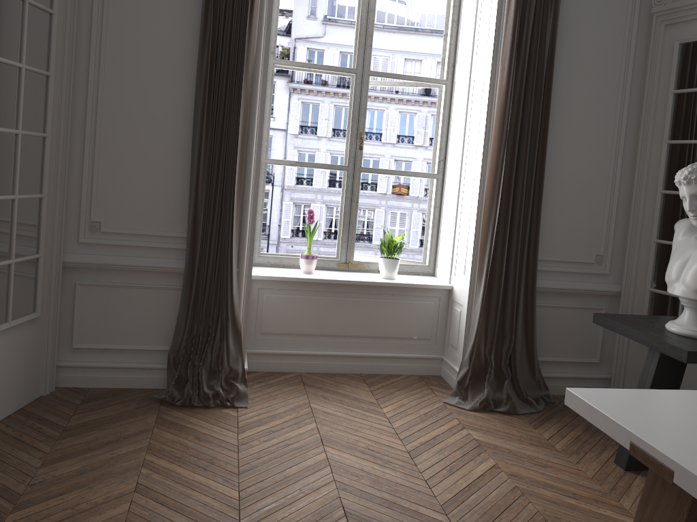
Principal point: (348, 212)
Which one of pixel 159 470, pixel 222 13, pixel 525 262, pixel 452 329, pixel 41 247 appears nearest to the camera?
pixel 159 470

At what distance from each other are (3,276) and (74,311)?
0.65 meters

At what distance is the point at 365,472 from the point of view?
293cm

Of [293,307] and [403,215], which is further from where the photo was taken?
[403,215]

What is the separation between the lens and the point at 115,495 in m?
2.54

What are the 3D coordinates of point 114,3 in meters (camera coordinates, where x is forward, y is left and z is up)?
(3.57, 1.39, 1.24)

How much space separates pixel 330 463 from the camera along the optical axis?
9.79 ft

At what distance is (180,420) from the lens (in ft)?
10.9

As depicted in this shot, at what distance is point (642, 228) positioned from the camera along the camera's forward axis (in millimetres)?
4153

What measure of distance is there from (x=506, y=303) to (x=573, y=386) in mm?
874

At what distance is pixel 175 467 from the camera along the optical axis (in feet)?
9.21

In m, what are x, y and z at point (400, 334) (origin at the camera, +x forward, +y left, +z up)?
(4.43, -0.38, -0.90)

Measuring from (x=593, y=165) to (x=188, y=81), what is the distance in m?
2.81

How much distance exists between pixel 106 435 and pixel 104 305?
872mm

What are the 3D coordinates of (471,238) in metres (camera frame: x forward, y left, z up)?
(4.16, -0.85, -0.18)

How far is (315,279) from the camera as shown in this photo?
423 centimetres

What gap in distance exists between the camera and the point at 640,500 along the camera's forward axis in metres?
1.83

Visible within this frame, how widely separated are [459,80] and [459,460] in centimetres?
272

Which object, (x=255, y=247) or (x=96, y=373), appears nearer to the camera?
(x=96, y=373)

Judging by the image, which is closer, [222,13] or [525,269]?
[222,13]

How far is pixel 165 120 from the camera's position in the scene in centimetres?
368

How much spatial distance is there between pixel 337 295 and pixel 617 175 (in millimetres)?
2166

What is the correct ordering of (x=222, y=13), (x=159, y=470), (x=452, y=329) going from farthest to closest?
1. (x=452, y=329)
2. (x=222, y=13)
3. (x=159, y=470)
